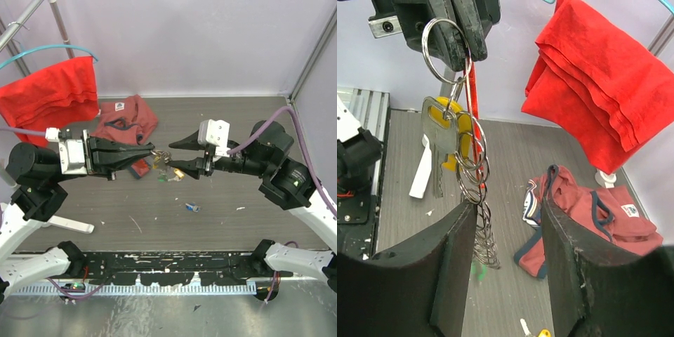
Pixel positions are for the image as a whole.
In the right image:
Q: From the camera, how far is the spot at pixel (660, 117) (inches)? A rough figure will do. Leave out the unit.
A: 20
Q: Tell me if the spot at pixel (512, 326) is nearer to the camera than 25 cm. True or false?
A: false
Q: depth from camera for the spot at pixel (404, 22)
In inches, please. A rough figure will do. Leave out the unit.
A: 6
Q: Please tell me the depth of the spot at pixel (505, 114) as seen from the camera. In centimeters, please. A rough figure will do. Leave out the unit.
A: 88
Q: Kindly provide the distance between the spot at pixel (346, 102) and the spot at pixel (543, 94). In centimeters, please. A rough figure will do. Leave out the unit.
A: 51
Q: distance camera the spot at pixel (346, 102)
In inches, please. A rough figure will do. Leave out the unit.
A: 29
